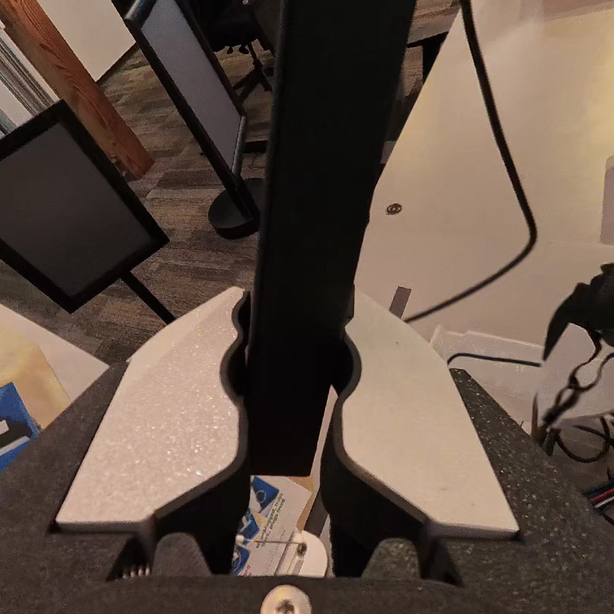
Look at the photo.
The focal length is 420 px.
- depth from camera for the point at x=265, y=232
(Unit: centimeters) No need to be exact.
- 8 cm
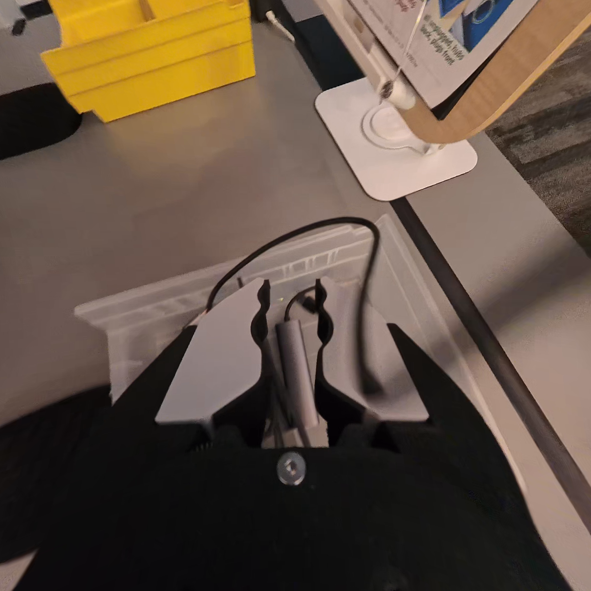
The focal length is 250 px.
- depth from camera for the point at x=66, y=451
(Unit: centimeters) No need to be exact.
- 25 cm
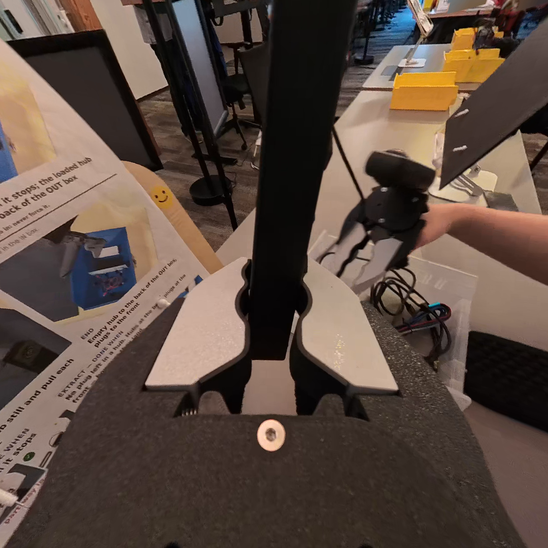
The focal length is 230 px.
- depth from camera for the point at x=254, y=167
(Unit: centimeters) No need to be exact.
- 229 cm
